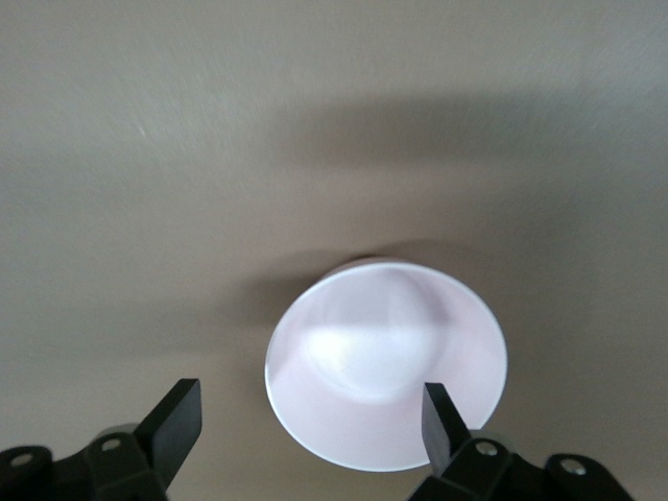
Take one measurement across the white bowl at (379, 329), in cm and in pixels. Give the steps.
True size ≈ 11.7 cm
Edges: (286, 429), (481, 300)
Size in the image = √((481 − 286)² + (429 − 300)²) = 234 px
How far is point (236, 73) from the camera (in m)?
0.201
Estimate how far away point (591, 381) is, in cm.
25.3
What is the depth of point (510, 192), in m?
0.218
